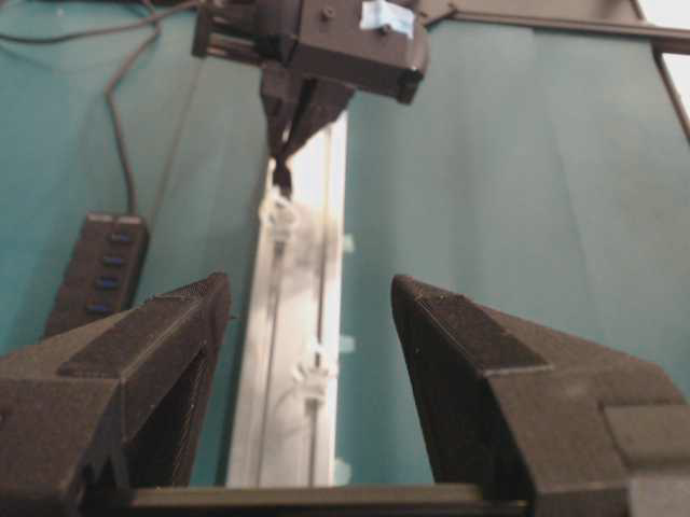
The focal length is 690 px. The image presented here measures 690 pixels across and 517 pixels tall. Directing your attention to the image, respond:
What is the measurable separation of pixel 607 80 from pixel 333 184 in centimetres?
34.0

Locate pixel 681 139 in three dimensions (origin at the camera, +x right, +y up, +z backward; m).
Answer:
(0.331, 0.109, -0.644)

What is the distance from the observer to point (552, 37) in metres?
0.74

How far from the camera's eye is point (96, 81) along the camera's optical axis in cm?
64.3

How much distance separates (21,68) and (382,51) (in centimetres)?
44.9

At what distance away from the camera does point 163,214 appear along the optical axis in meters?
0.54

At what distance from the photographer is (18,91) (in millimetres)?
628

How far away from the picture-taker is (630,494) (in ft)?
0.26

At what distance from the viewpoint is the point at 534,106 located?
659 mm

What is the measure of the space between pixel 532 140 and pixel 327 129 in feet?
0.62

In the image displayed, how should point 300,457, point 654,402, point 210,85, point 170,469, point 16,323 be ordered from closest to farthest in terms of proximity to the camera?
point 654,402, point 170,469, point 300,457, point 16,323, point 210,85

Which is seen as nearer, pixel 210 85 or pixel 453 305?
pixel 453 305

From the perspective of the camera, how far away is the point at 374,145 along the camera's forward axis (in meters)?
0.61

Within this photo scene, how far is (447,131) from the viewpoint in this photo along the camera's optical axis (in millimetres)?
625

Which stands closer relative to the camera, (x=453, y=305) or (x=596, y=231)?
(x=453, y=305)

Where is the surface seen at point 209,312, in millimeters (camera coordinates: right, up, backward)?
(-25, -12, -140)

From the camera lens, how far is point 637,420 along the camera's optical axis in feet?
0.29

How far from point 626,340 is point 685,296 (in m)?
0.07

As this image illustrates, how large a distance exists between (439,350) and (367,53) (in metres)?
0.24

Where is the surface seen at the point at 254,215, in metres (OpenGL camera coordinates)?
(-0.061, 0.031, -0.547)

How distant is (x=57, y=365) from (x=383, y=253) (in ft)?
1.45

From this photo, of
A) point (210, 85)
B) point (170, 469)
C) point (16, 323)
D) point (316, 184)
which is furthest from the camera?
point (210, 85)

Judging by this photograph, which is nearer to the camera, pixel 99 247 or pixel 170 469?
pixel 170 469
